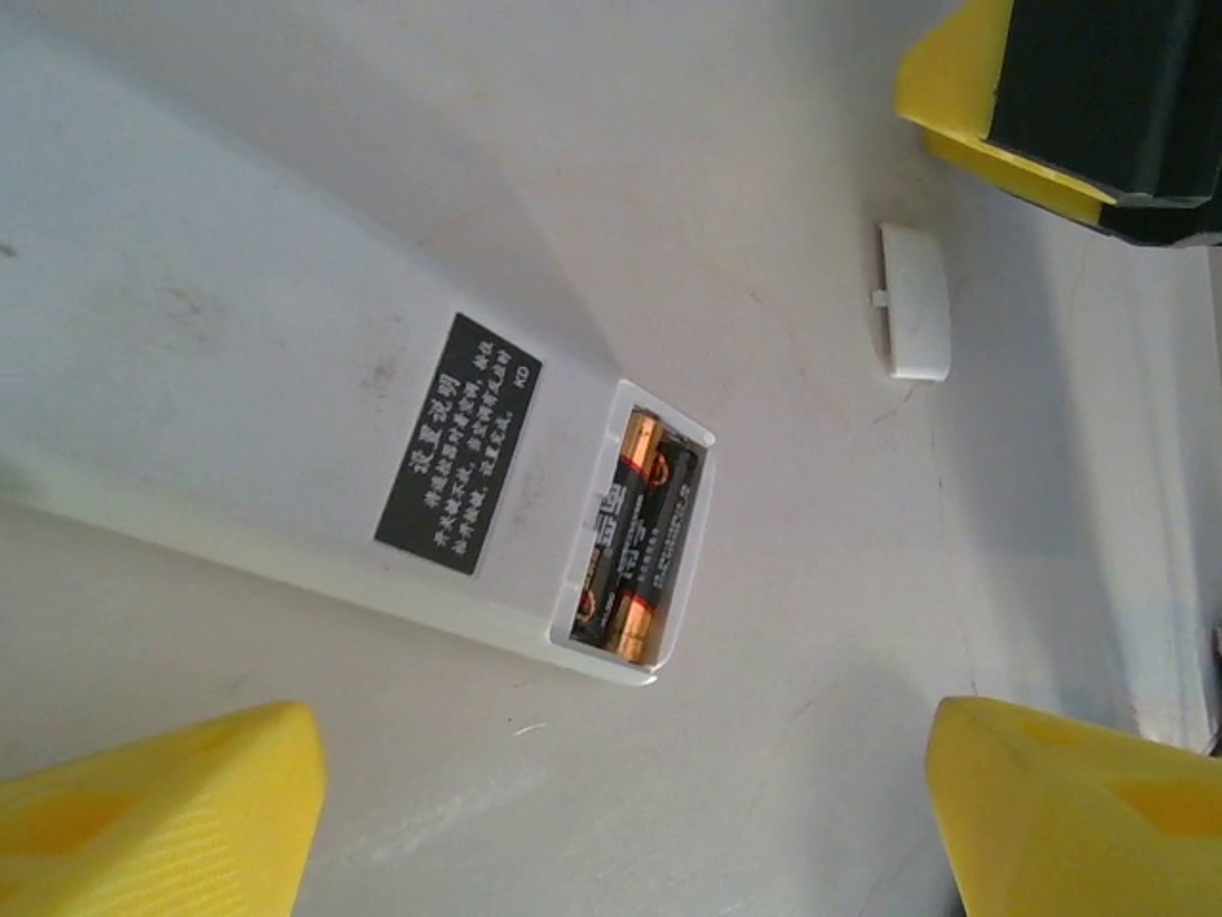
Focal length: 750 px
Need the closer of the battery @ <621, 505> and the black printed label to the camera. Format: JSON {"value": "black printed label"}
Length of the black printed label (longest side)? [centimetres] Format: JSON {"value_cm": 3.6}
